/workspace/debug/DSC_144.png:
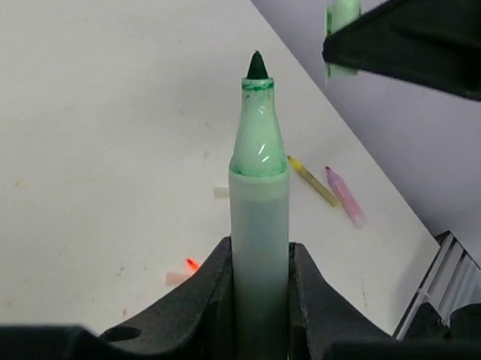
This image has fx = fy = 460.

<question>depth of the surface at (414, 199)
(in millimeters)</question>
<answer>807 millimetres</answer>
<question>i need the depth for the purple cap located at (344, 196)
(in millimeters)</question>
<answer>675 millimetres</answer>
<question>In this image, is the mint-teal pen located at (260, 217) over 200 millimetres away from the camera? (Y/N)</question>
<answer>N</answer>
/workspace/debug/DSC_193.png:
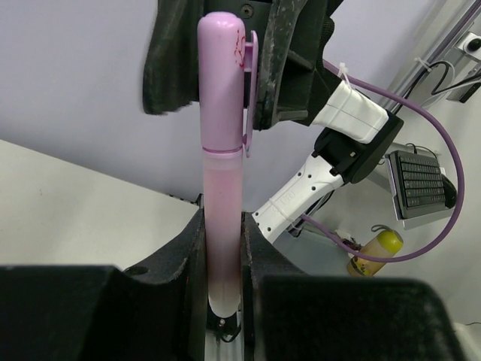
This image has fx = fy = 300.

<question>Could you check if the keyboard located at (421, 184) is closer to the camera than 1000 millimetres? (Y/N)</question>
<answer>Y</answer>
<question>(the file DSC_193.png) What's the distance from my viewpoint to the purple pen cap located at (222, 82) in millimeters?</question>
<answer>86 millimetres</answer>
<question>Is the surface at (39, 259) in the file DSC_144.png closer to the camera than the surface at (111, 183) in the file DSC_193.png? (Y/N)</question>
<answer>Y</answer>
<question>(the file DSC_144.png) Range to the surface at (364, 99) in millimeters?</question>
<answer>788 millimetres</answer>
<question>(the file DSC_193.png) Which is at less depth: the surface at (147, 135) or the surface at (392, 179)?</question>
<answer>the surface at (392, 179)</answer>
